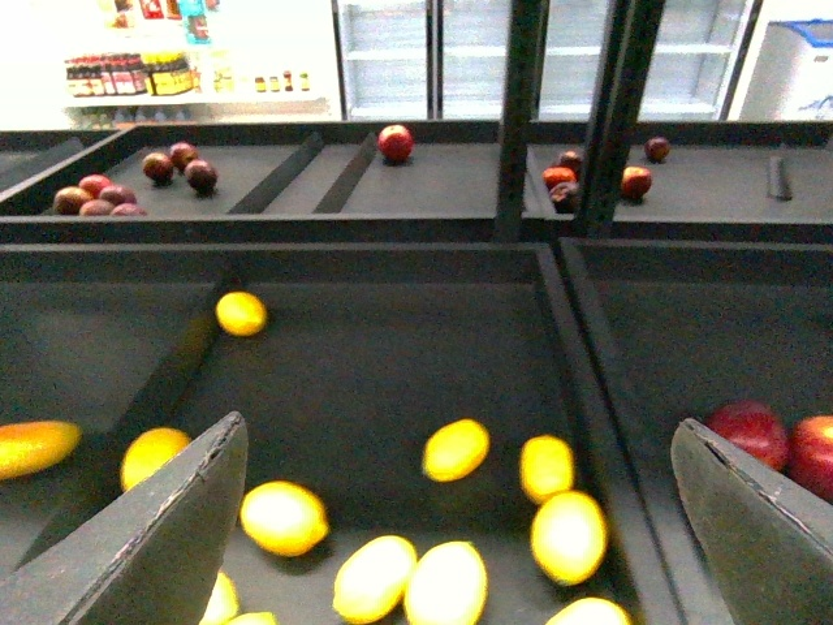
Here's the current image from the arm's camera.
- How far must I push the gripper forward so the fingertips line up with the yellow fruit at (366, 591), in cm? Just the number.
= 18.7
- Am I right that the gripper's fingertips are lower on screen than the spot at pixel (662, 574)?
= no
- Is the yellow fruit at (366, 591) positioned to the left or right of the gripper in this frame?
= left
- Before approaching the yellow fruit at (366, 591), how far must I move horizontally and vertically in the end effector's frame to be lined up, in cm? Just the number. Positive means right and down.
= [-5.2, 35.0]
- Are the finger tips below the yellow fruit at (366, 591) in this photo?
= no
